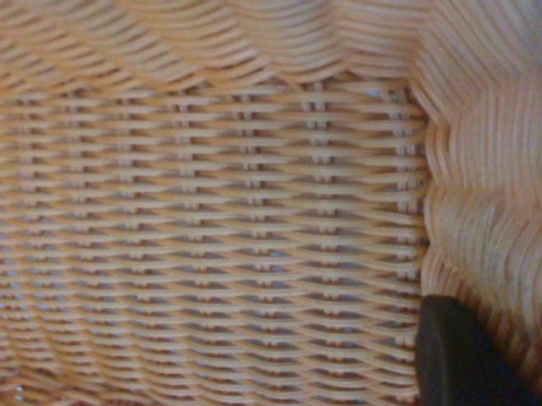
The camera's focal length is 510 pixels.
What's the depth of point (x=477, y=374) in this frame, in meters?
0.091 m

Between point (x=452, y=354) and point (x=477, y=374), what's the distance, in meters?
0.007 m

Roughly how far is point (x=469, y=366) from point (x=438, y=320) in the actual scene, in meters?
0.018 m

From the camera, how far is point (x=452, y=354), in meters?
0.098 m

From the camera, how far is point (x=466, y=310), in meters?
0.116 m

Please report the distance between the lens and point (x=457, y=353). In meters, please.
0.098 m

Depth to point (x=480, y=363), please. In meters, please.
0.095 m

